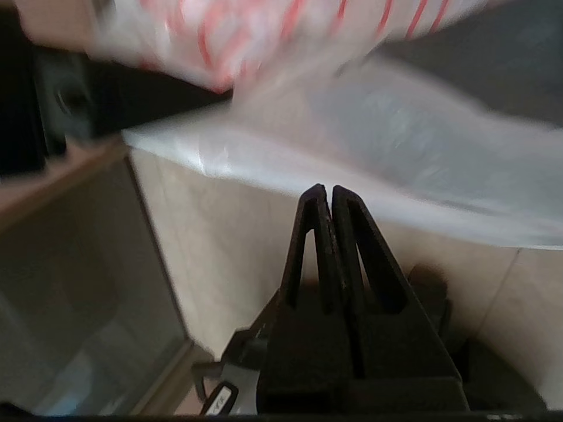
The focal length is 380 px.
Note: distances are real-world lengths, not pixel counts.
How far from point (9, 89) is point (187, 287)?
34.54 inches

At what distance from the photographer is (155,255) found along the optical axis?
912 millimetres

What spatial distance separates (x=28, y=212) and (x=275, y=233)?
1.175ft

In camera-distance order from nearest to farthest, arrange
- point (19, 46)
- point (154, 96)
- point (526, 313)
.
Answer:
point (19, 46)
point (154, 96)
point (526, 313)

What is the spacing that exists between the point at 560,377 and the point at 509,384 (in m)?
0.093

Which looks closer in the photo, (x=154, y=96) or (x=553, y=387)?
(x=154, y=96)

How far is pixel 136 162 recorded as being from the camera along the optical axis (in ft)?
2.419

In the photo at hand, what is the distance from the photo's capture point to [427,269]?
537 millimetres

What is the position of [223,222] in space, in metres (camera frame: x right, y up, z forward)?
(-0.106, -0.021, 0.710)

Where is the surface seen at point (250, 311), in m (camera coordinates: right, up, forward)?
(-0.069, -0.225, 0.848)

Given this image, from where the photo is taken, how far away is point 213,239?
76.4cm

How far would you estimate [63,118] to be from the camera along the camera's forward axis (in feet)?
0.404

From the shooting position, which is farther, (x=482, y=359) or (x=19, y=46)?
(x=482, y=359)

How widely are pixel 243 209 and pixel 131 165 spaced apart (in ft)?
0.859

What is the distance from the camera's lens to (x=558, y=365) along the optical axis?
538mm

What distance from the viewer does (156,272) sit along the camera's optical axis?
3.090 ft

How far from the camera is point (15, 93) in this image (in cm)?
11.7

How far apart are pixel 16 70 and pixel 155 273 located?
87.7 centimetres

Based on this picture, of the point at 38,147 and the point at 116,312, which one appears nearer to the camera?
the point at 38,147

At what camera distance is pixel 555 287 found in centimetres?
46.9

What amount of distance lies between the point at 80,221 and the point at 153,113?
647 millimetres

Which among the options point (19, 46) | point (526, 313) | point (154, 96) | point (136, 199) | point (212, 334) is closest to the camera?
point (19, 46)

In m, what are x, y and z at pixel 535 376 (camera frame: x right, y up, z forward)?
(0.403, -0.263, 0.571)
